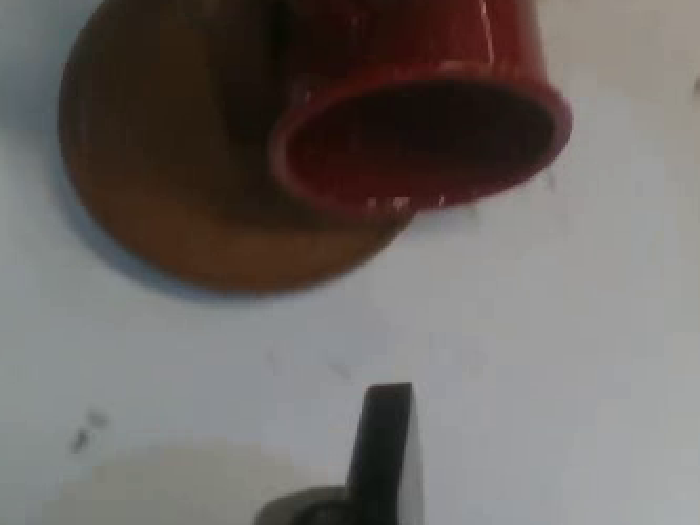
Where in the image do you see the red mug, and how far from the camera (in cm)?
(417, 114), 45.3 cm

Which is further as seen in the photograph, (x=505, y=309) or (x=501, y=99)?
(x=505, y=309)

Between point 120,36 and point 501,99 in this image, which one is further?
point 120,36

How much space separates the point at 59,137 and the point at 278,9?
13.2 cm

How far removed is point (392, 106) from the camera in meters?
0.453

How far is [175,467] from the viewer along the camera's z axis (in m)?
0.470

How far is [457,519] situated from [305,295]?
3.95 inches

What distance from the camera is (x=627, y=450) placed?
46.6cm

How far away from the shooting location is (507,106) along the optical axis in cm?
41.3

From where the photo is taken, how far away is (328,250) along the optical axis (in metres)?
0.476

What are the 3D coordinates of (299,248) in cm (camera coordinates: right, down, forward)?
(-1.9, -0.5, 47.6)

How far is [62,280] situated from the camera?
1.608 ft

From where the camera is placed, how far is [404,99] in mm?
454

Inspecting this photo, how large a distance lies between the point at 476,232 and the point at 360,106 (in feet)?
0.252

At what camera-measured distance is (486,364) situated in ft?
1.562

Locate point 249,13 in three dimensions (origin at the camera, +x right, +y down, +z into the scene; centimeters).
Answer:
(-3.0, -7.4, 38.0)

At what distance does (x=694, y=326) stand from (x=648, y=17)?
0.428 feet
